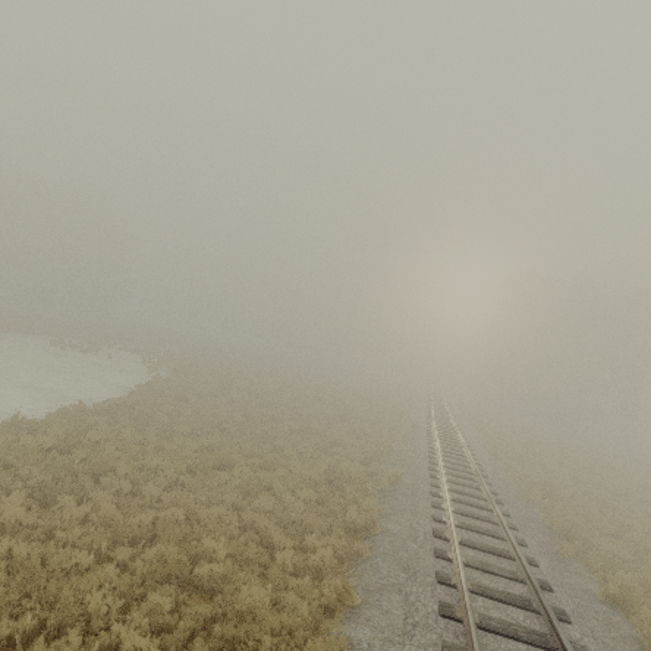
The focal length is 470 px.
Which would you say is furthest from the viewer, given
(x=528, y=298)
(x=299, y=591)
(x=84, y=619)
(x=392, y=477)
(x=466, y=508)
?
(x=528, y=298)

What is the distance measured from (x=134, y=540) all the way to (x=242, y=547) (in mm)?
2181

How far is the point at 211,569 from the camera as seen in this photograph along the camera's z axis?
872cm

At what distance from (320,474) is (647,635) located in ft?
29.5

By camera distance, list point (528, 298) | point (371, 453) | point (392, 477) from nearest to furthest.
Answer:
point (392, 477), point (371, 453), point (528, 298)

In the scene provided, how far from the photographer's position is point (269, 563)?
9281 mm

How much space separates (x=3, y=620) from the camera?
5.94m

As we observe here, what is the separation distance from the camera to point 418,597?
8.34 m

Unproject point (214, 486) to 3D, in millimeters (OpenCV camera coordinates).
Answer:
(-2987, 4378, 12458)

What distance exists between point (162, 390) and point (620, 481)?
2748 centimetres

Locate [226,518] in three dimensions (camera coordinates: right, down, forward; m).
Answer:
(-2.34, 4.60, 10.87)

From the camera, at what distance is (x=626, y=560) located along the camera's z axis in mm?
13369

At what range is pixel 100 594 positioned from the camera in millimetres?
6618

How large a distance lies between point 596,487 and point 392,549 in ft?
63.1

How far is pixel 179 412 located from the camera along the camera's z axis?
823 inches

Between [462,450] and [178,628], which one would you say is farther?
[462,450]

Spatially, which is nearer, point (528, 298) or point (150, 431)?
point (150, 431)

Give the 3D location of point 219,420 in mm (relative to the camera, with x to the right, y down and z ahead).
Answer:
(-4488, 4066, 19632)

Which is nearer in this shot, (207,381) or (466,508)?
(466,508)
